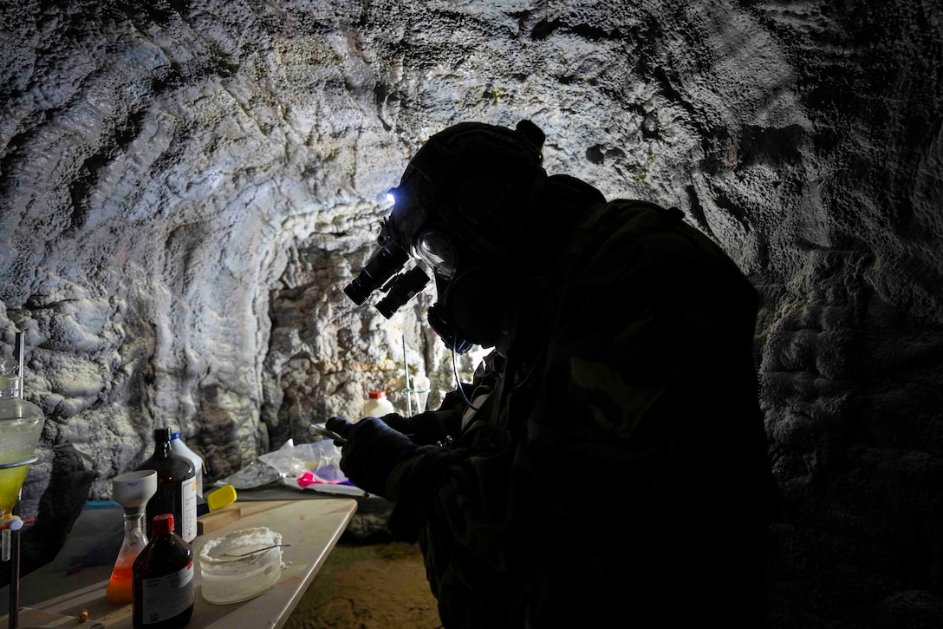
The actual length of the glass flask seen at (126,559) is close to 182 mm.
In reality, the glass bottle seen at (172,487) is 115 mm wide.
A gripper closing on the black glove seen at (371,451) needs an opening of about 110 mm.
Straight-line distance, the glass bottle seen at (172,487) to the black glove seen at (371,451): 594 mm.
The glass flask seen at (126,559) and the thin metal rod seen at (14,579) are 183 mm apart.
In this photo, of the glass bottle seen at (172,487) and the thin metal rod seen at (14,579), the one closer to the camera is the thin metal rod.
Of the two, the glass flask seen at (126,559) and the black glove seen at (371,451), the one nearest the camera is the black glove.
Taking its longest dimension, the glass bottle seen at (172,487) measures about 253 mm.
